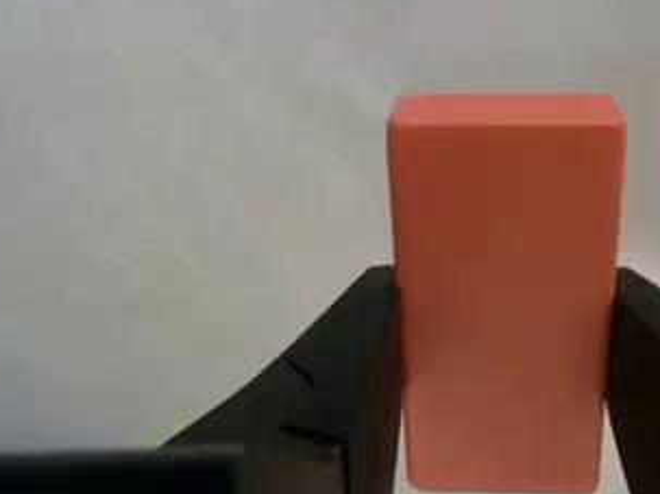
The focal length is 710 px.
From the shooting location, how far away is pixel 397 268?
3.65 inches

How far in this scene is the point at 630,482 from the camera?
92mm

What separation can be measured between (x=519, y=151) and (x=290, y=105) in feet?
0.53

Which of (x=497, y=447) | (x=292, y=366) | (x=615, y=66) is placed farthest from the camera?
(x=615, y=66)

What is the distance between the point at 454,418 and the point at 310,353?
0.098ft

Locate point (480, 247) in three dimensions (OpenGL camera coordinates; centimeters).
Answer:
(1.9, 0.0, -8.8)

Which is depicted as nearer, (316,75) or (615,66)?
(615,66)

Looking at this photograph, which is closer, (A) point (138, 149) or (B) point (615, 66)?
(B) point (615, 66)

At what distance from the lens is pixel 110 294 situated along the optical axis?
0.917 feet

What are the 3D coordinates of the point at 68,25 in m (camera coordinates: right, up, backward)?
(-0.091, 0.080, -0.264)

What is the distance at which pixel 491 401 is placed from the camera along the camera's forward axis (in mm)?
97

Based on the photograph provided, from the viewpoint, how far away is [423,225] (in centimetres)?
8.9

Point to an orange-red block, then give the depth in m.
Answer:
[502,294], 0.090 m

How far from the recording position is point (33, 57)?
273 mm

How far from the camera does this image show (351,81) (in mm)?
224

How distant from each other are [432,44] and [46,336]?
0.19 meters

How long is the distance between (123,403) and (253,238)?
88 mm

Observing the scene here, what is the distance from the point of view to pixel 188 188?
0.842ft
